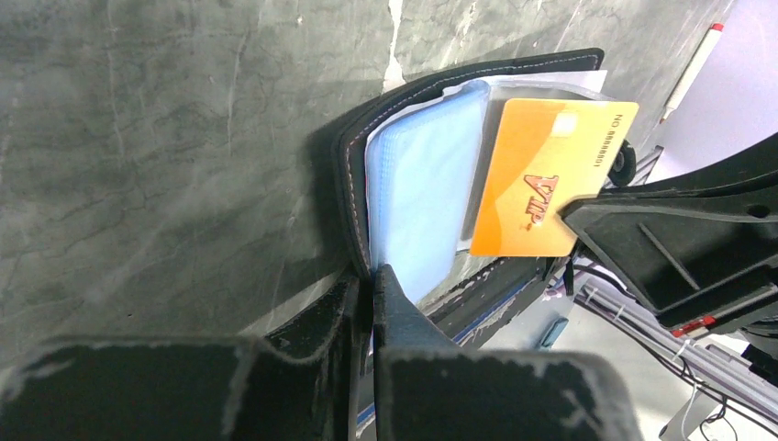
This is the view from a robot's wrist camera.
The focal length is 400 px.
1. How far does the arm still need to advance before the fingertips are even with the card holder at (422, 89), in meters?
Approx. 0.034m.
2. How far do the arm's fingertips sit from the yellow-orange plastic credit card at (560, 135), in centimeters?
9.1cm in a straight line.
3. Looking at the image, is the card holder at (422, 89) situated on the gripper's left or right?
Right for the card holder at (422, 89).
